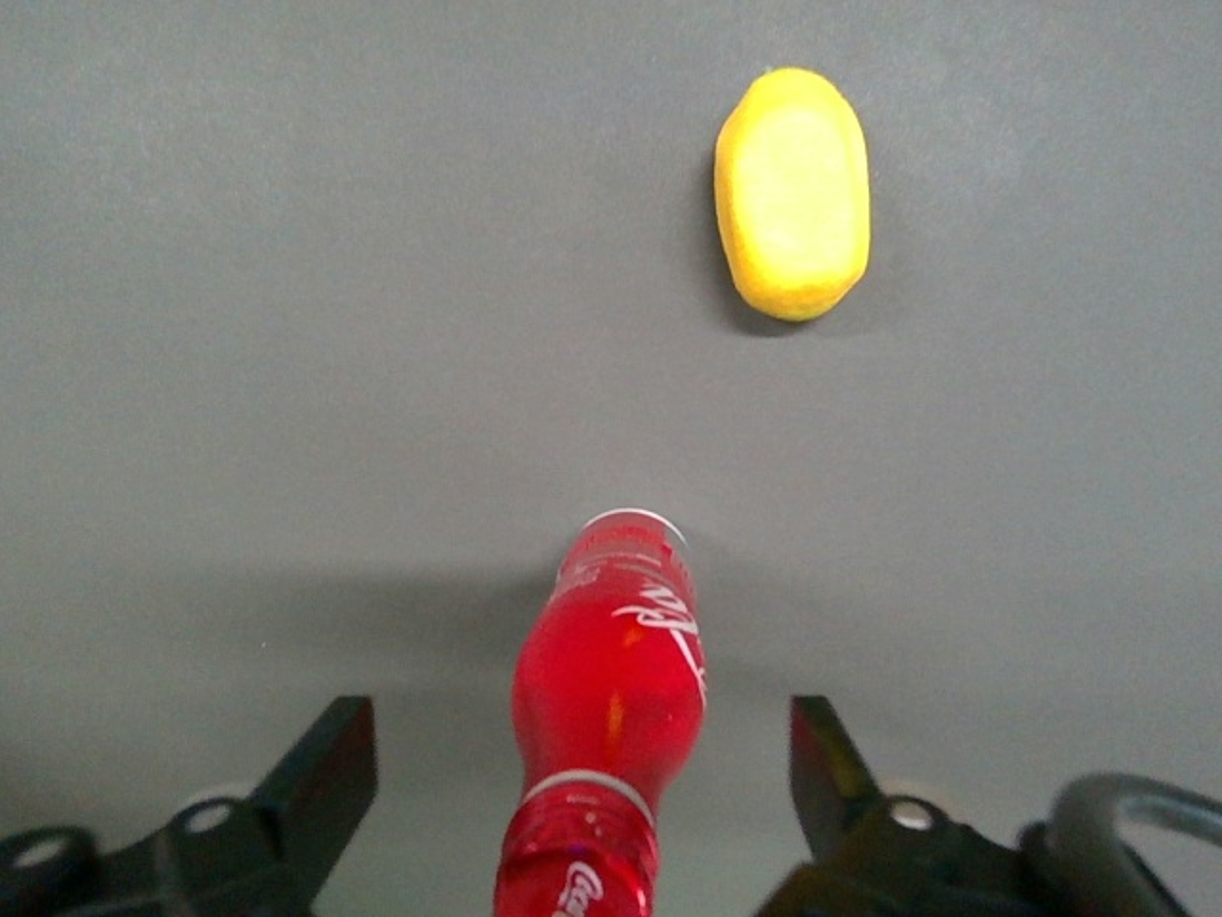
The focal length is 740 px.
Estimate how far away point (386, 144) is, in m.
0.280
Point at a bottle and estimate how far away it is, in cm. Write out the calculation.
Position in the image: (608, 679)
Opposite edges: (513, 708), (699, 724)
Size in pixels = sqrt((699 - 513)**2 + (724 - 708)**2) = 187 px
Real size ~ 4.3 cm
Distance = focal length * real size / size in pixels = 740 * 4.3 / 187 = 17.0 cm
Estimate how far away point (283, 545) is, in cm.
30.8
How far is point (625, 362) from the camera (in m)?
0.291
